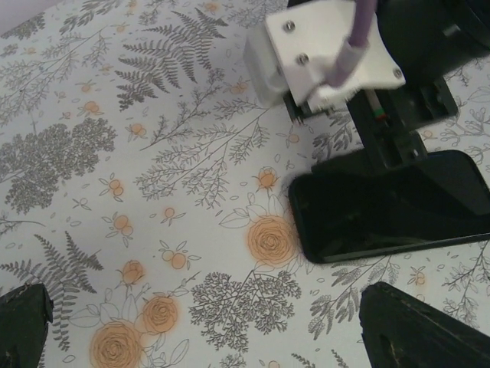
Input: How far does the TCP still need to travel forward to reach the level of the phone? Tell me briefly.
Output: Approx. 161 mm.
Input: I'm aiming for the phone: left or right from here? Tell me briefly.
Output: From what I can see, right.
